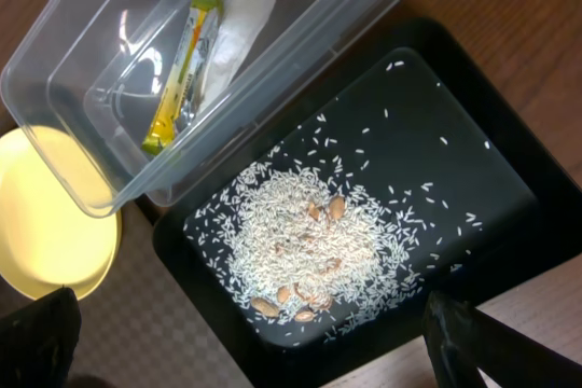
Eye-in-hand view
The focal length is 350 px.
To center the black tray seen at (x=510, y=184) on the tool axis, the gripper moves 19 cm right and 3 cm down.
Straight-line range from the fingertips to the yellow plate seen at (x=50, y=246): 36 cm.
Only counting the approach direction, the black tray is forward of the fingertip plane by 16 cm.
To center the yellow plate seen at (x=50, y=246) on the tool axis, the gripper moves 22 cm left and 14 cm down.
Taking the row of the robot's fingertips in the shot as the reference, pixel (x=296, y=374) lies below it.
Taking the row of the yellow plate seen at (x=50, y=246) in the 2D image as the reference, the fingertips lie below it.
